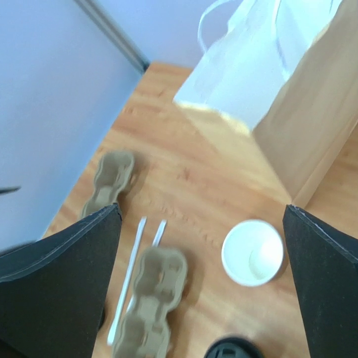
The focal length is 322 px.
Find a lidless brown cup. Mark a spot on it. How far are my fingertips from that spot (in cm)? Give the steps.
Where the fingertips would meet: at (200, 215), depth ~ 14.9 cm
Lidless brown cup: at (253, 252), depth ~ 44.8 cm
Ahead = object depth - fingertip depth = 44.8 - 14.9 = 29.9 cm
Right of the fingertips ~ 7.2 cm
Down from the fingertips ~ 8.6 cm
Straight-line distance = sqrt(ahead**2 + right**2 + down**2) = sqrt(29.9**2 + 7.2**2 + 8.6**2) = 31.9 cm
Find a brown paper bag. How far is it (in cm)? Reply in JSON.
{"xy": [291, 97], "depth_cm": 32.6}
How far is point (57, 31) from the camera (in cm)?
70.9
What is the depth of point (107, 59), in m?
0.816
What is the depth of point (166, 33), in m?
0.693
